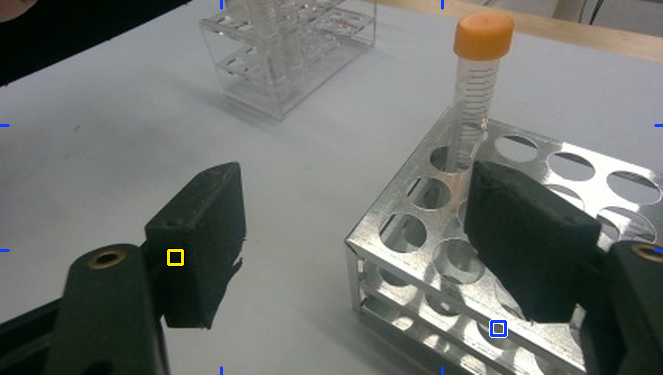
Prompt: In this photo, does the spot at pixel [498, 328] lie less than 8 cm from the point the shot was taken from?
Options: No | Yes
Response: No

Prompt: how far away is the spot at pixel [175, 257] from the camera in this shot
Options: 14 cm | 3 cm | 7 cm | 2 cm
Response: 7 cm

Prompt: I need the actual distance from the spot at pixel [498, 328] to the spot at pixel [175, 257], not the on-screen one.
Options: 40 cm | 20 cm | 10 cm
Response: 10 cm

